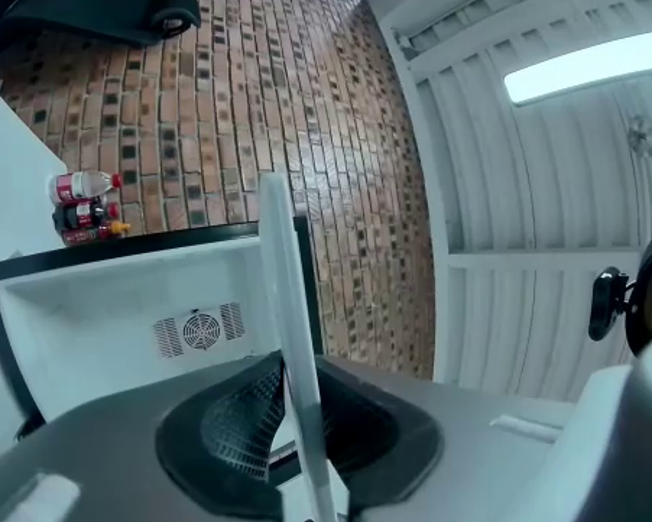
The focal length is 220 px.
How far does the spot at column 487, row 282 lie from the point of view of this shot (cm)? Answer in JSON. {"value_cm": 157.3}
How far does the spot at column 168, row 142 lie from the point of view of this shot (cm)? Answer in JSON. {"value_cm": 47.3}
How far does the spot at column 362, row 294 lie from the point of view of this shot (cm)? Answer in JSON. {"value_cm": 98.4}
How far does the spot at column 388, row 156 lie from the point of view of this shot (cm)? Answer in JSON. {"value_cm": 110.6}
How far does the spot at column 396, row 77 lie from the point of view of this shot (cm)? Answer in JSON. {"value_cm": 123.5}
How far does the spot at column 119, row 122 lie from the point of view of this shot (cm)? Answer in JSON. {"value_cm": 37.4}
